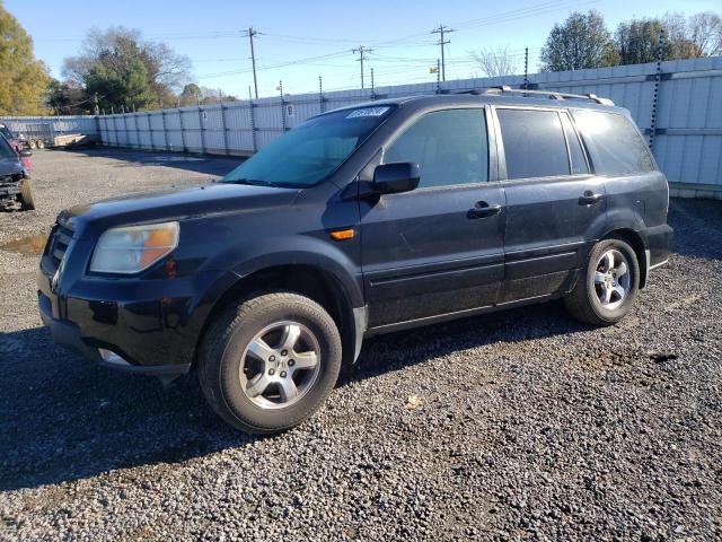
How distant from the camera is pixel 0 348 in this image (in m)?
4.62

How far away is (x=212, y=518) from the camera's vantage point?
2.60 m

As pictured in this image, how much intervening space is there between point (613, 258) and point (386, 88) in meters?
14.5

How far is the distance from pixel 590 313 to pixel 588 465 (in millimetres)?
2061

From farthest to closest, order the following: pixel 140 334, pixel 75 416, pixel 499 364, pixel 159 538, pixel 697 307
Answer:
pixel 697 307 > pixel 499 364 > pixel 75 416 > pixel 140 334 > pixel 159 538

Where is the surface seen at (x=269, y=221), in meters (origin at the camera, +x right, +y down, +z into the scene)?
(-0.52, -0.28, 3.24)

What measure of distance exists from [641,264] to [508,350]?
159cm

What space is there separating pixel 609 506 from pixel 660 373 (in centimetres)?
171

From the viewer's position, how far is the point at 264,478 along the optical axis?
2.90 metres

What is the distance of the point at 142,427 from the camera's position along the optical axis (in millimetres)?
3395

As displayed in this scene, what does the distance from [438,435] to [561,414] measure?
2.59ft

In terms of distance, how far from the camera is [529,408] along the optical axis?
355 cm

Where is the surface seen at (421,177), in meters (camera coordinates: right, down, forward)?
(0.40, -0.61, 3.80)

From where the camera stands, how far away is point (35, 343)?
4684mm

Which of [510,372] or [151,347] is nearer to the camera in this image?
[151,347]

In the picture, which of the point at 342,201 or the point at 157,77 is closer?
the point at 342,201

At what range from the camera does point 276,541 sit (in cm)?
244

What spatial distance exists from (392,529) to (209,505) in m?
0.87

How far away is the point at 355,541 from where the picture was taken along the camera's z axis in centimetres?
243

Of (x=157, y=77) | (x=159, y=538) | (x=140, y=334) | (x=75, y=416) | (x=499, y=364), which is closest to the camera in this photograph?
(x=159, y=538)

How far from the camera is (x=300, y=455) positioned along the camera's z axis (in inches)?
122

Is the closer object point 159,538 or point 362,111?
point 159,538

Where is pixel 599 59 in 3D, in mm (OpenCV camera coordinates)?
(17910, -15877, 43188)
